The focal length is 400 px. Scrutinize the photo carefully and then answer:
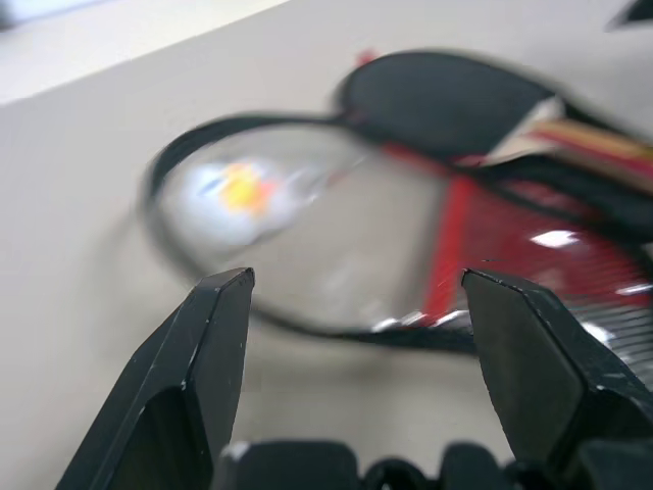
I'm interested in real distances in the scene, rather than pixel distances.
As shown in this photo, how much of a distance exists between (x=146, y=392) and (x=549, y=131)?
303 mm

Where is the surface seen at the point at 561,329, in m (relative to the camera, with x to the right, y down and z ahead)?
(0.040, 0.014, 0.069)

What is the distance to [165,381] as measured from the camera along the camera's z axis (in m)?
0.06

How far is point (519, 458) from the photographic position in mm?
74

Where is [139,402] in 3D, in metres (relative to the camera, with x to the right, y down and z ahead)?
(-0.027, 0.023, 0.058)

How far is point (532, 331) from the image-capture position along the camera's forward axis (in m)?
0.07

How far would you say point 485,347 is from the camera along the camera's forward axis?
92mm

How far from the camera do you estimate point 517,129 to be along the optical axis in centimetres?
28.5

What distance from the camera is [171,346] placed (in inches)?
2.60

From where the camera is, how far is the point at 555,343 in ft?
0.22

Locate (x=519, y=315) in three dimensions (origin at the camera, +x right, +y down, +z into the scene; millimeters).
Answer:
(37, 13, 77)

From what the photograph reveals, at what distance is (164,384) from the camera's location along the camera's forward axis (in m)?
0.06

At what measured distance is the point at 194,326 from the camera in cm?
6.9

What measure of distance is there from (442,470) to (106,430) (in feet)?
0.16
